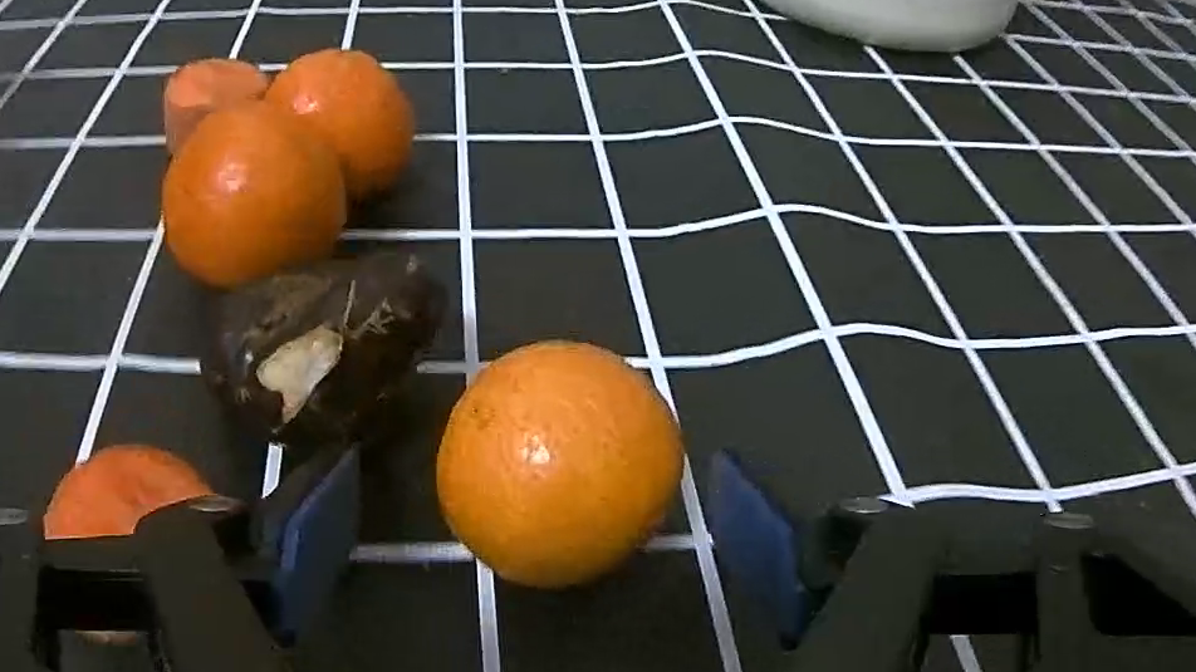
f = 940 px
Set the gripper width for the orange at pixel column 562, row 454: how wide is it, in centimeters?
Approximately 3.8 cm.

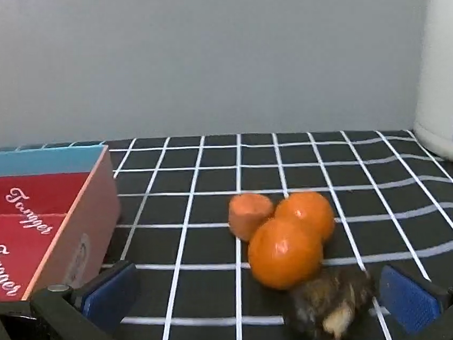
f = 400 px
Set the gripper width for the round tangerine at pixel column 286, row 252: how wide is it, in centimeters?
Approximately 4.1 cm.

